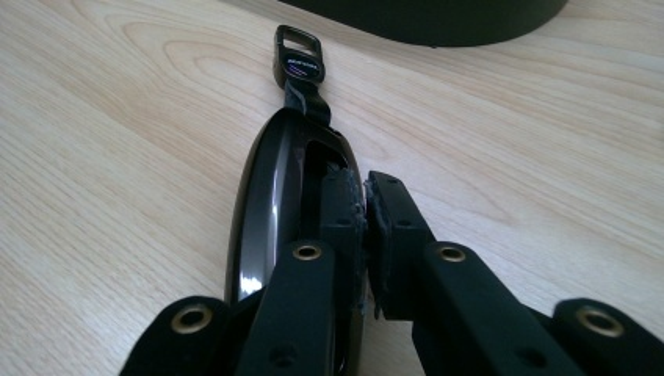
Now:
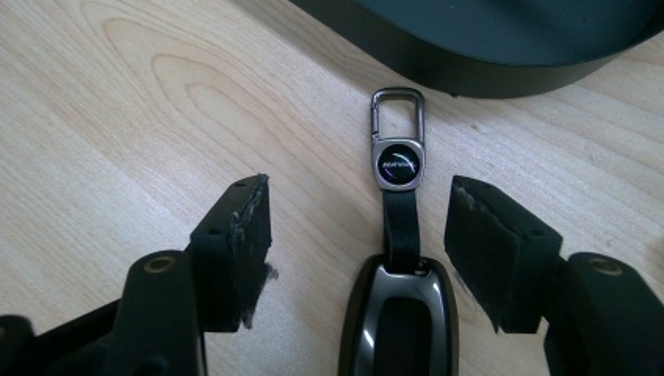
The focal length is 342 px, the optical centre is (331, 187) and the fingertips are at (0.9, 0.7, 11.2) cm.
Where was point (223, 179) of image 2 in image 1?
[226, 121]
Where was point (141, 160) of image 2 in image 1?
[143, 114]
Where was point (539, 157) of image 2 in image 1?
[523, 81]
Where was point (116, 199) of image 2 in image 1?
[113, 149]
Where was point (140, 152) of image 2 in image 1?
[143, 108]
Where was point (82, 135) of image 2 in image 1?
[85, 100]
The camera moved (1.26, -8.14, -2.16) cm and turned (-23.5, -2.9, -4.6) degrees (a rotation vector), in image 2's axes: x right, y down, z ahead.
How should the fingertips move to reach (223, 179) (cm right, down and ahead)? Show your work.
Match in image 1: (226, 121)
Lens distortion: small
Without the rotation = (226, 121) rotated by (23.5, 2.9, 4.6) degrees = (239, -55)
Disparity in y = -55 - 179 = -234 px
Pixels from centre = -55 - 187 = -242 px
Depth = (focal length · move down - pixels from centre · move ahead) / disparity = (342 · (-8.14) - (-242) · (-2.16)) / (-234) = (-2783.88 - 522.72) / (-234) = -3306.6 / (-234) = 14.1 cm
Right of the camera = (x - centre x) · depth / focal length = (223 - 331) · 14.1 / 342 = -4.5 cm
Down from the camera = (y - centre y) · depth / focal length = (179 - 187) · 14.1 / 342 = -0.3 cm
From the fingertips = (right, down, depth) - fingertips = (-4.5, -0.3, 14.1) - (0.9, 0.7, 11.2) = (-5.4, -1.0, 2.9) cm
Between the fingers? no
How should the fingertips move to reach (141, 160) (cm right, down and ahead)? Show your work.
Match in image 1: (143, 114)
Lens distortion: small
Without the rotation = (143, 114) rotated by (23.5, 2.9, 4.6) degrees = (143, -71)
Disparity in y = -71 - 160 = -231 px
Pixels from centre = -71 - 187 = -258 px
Depth = (focal length · move down - pixels from centre · move ahead) / disparity = (342 · (-8.14) - (-258) · (-2.16)) / (-231) = (-2783.88 - 557.28) / (-231) = -3341.16 / (-231) = 14.5 cm
Right of the camera = (x - centre x) · depth / focal length = (141 - 331) · 14.5 / 342 = -8.1 cm
Down from the camera = (y - centre y) · depth / focal length = (160 - 187) · 14.5 / 342 = -1.1 cm
From the fingertips = (right, down, depth) - fingertips = (-8.1, -1.1, 14.5) - (0.9, 0.7, 11.2) = (-9.0, -1.8, 3.3) cm
Between the fingers? no
